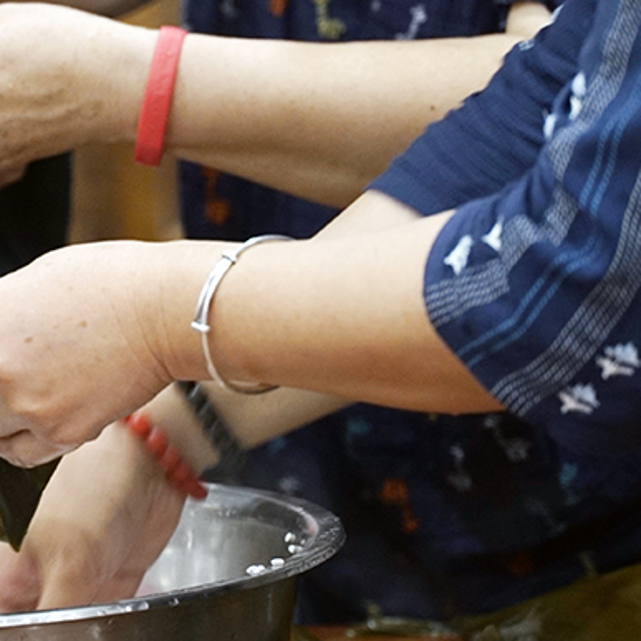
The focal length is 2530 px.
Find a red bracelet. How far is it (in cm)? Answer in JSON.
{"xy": [158, 96], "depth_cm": 129.2}
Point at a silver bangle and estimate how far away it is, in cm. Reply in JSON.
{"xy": [209, 302], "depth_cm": 100.8}
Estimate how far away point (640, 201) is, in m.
0.934
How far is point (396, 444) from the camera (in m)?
1.414
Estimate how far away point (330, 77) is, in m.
1.281
